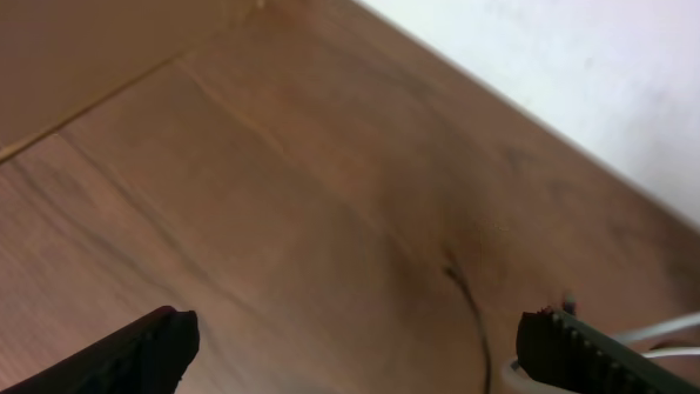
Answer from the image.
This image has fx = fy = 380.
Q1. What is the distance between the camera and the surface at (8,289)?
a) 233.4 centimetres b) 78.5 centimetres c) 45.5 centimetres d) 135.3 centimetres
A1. c

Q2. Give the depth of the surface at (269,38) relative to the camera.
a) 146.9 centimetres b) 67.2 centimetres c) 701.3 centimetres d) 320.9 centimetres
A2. b

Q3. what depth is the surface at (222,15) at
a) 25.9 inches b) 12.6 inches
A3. a

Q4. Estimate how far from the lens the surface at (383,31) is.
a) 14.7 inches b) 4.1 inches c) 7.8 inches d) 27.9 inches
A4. d

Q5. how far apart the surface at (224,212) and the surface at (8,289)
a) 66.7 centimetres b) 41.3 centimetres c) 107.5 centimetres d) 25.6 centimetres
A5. d

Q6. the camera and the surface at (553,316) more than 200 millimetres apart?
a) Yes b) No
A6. b

